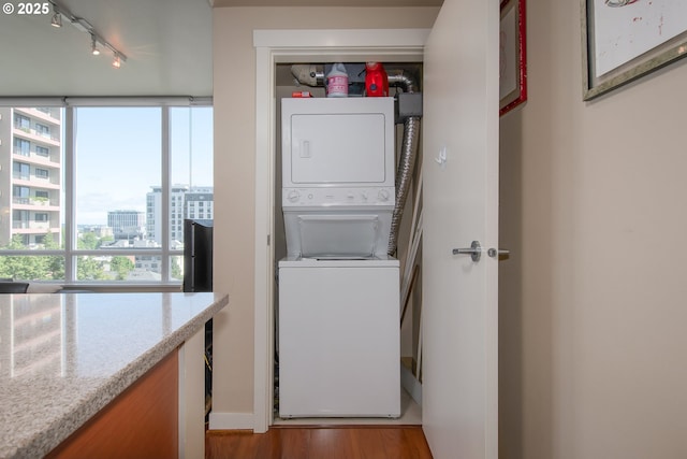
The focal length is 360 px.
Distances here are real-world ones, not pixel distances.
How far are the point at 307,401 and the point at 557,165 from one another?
5.32 feet

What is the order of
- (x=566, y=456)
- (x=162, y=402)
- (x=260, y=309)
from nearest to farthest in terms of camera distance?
(x=162, y=402) → (x=566, y=456) → (x=260, y=309)

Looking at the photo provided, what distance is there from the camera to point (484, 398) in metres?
1.06

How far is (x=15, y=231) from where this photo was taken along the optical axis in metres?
4.33

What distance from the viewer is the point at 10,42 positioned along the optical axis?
2756mm

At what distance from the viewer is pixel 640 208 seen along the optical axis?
76 cm

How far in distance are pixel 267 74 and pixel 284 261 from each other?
0.99 metres

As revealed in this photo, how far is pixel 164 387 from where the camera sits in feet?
2.24

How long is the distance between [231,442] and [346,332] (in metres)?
0.78

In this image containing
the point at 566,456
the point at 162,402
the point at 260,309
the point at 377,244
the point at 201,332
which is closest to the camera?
the point at 162,402

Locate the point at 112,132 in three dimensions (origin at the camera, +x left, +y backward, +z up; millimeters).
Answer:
(2796, -4359, 1168)

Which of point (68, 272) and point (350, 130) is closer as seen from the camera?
point (350, 130)

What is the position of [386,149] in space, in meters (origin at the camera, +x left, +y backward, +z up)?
(-0.25, -2.04, 0.45)

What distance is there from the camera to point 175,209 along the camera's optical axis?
4.35m

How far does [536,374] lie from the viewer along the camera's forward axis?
117cm

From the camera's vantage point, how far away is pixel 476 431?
3.66ft

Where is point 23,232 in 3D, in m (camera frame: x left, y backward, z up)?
(3.85, -4.34, -0.04)

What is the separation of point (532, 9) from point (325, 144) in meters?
1.14

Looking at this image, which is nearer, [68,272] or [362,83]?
[362,83]

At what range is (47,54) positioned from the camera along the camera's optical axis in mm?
3002

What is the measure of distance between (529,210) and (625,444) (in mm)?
680

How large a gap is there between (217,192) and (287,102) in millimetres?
640

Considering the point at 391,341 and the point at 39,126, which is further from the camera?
the point at 39,126
